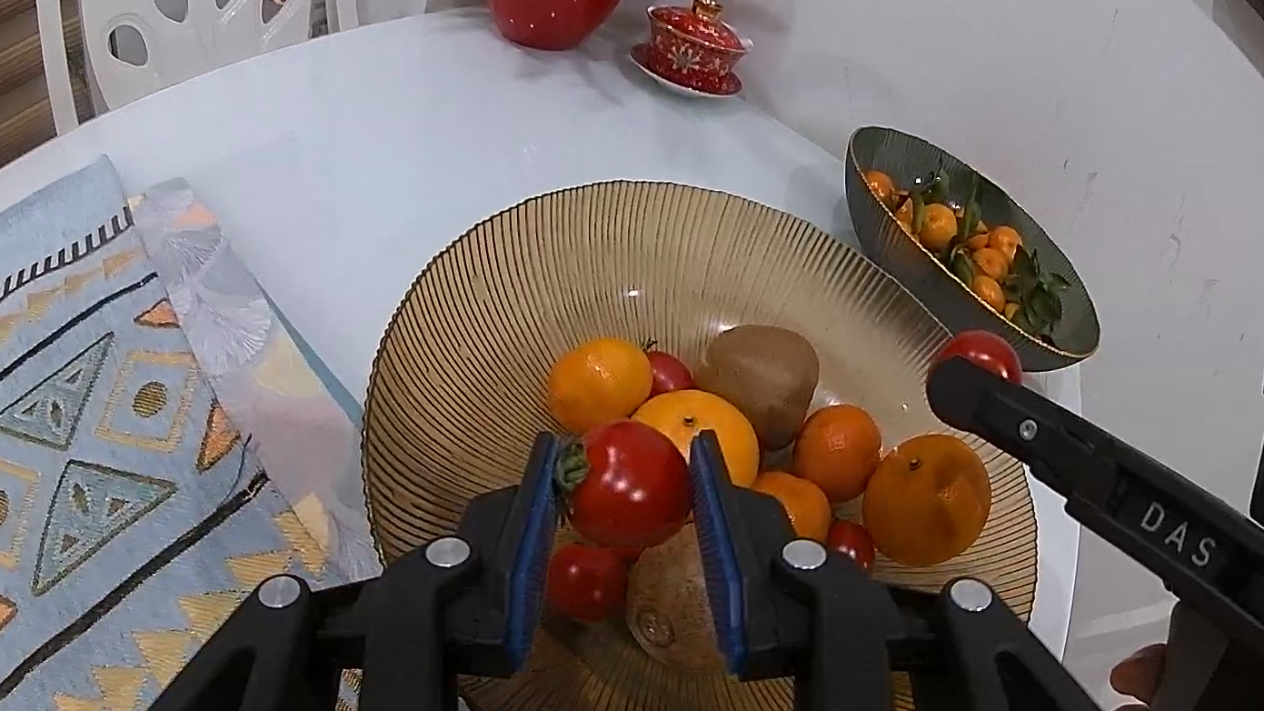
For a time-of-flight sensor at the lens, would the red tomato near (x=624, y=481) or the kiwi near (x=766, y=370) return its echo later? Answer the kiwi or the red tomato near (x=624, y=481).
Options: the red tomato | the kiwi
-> the kiwi
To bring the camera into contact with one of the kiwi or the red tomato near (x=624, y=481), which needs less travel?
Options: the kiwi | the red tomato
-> the red tomato
